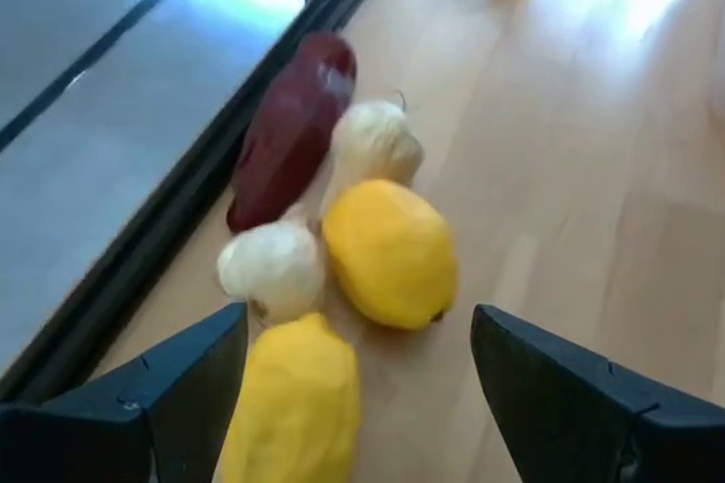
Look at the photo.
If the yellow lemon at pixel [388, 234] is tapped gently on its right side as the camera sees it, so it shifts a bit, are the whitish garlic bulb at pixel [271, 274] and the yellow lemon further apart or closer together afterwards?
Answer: closer together
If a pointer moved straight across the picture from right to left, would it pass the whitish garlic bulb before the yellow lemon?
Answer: no
